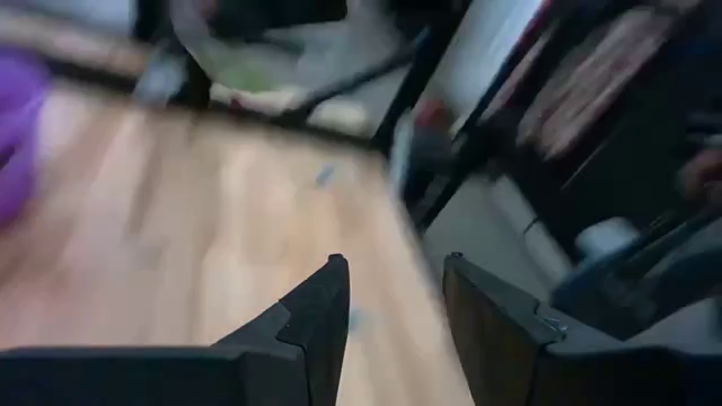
What's the camera depth reading for pixel <276, 281>?
17.5 inches.
What is the depth value of pixel <670, 133>?
74.8 inches.
What's the depth of pixel <58, 143> in this frame?
18.0 inches.
Out of pixel <402, 123> and pixel <36, 221>, which is closer in?
Pixel <36, 221>.
Along the viewing direction, how far away is pixel <214, 56>?
7.2 inches.
